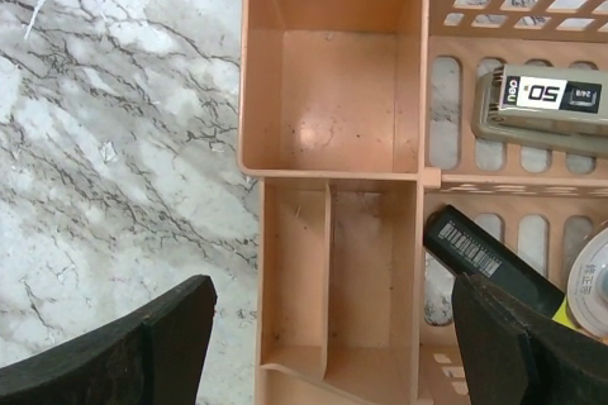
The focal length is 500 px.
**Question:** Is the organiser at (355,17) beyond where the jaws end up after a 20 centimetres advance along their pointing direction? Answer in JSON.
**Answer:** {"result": false}

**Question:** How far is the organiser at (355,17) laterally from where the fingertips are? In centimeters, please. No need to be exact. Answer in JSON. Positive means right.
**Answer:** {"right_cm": 1}

